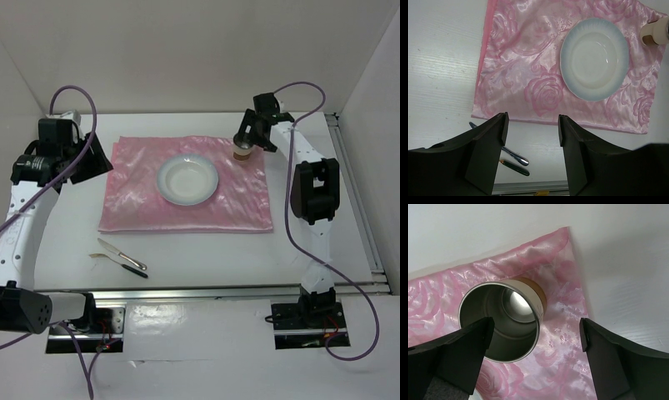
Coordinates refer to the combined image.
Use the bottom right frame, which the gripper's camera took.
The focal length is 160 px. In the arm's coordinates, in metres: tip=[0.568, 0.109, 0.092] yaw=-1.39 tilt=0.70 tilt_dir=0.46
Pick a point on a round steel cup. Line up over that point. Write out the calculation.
Round steel cup: pixel (500, 322)
Spot straight below the gripper: (537, 319)
Error right in the picture ≈ -0.053 m
Error up in the picture ≈ -0.015 m
Picture right, in the arm's axes = (cos(yaw), sin(yaw)) = (cos(-1.39), sin(-1.39)) = (0.180, -0.984)
Picture up, in the arm's axes = (-sin(yaw), cos(yaw)) = (0.984, 0.180)
Move = error right · picture right + error up · picture up = -0.053 · (0.180, -0.984) + (-0.015) · (0.984, 0.180) = (-0.024, 0.049) m
Target = tip + move = (0.568, 0.109) + (-0.024, 0.049) = (0.544, 0.158) m
Distance to move = √((-0.024)² + 0.049²) = 0.055 m
Lined up to begin with (within 0.02 m)? 0.055 ≥ 0.02, so no
